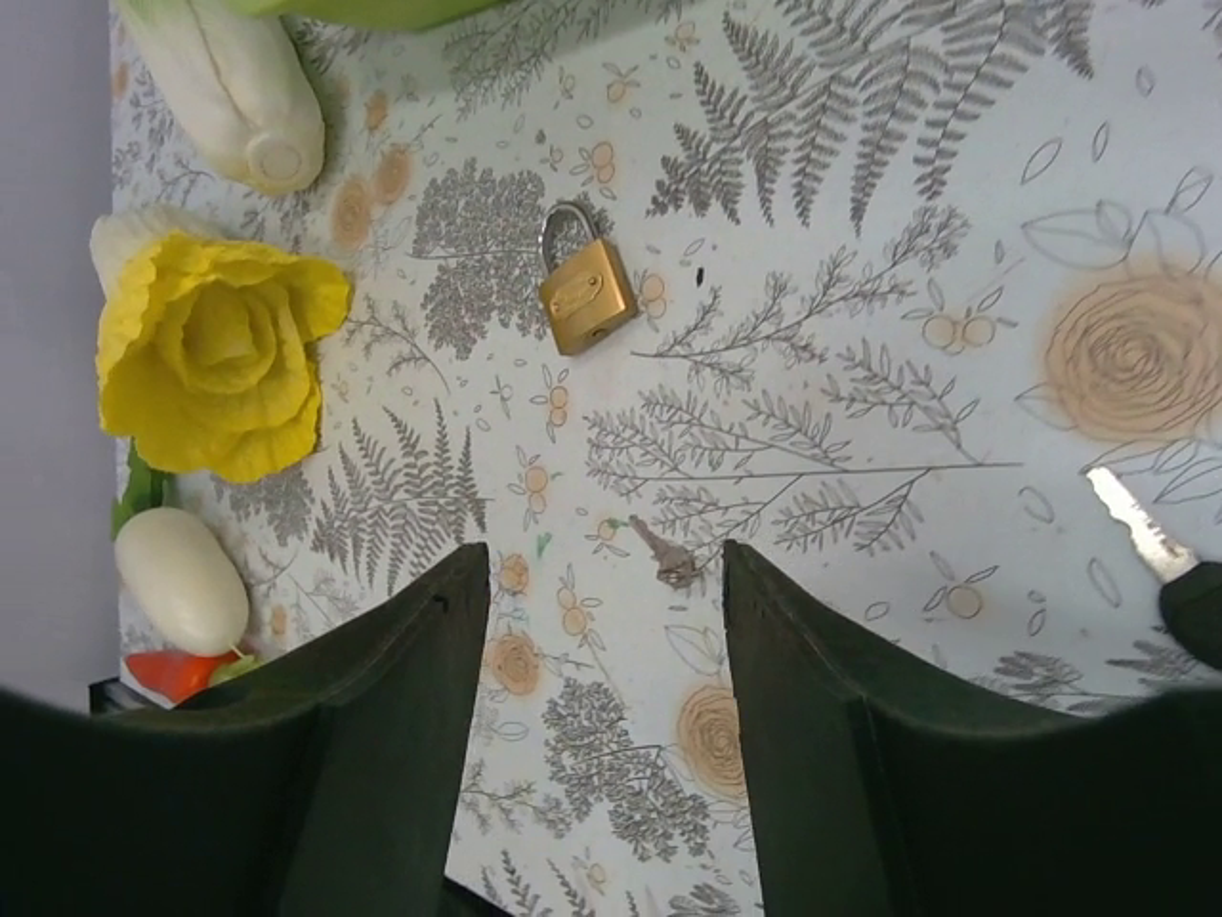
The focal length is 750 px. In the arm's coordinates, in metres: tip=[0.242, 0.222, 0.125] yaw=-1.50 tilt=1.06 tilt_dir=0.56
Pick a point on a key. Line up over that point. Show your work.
Key: at (1190, 597)
Where the gripper would land: (840, 529)
Offset right in the picture ≈ 0.087 m
Offset up in the picture ≈ -0.011 m
Picture right, in the arm's axes = (cos(yaw), sin(yaw)) = (cos(-1.50), sin(-1.50)) = (0.071, -0.997)
Picture up, in the arm's axes = (-sin(yaw), cos(yaw)) = (0.997, 0.071)
Move = offset right · picture right + offset up · picture up = 0.087 · (0.071, -0.997) + (-0.011) · (0.997, 0.071) = (-0.005, -0.088) m
New position = tip + move = (0.242, 0.222) + (-0.005, -0.088) = (0.237, 0.134) m
Distance to move = √((-0.005)² + (-0.088)²) = 0.088 m
Lined up to begin with (within 0.02 m)? 0.088 ≥ 0.02, so no
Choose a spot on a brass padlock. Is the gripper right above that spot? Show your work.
Brass padlock: at (587, 297)
Where the gripper would land: (840, 529)
Offset right in the picture ≈ -0.092 m
Offset up in the picture ≈ 0.084 m
Picture right, in the arm's axes = (cos(yaw), sin(yaw)) = (cos(-1.50), sin(-1.50)) = (0.071, -0.997)
Picture up, in the arm's axes = (-sin(yaw), cos(yaw)) = (0.997, 0.071)
Move = offset right · picture right + offset up · picture up = -0.092 · (0.071, -0.997) + 0.084 · (0.997, 0.071) = (0.077, 0.098) m
New position = tip + move = (0.242, 0.222) + (0.077, 0.098) = (0.319, 0.320) m
Distance to move = √(0.077² + 0.098²) = 0.125 m
Lined up (within 0.02 m)? 0.125 ≥ 0.02, so no
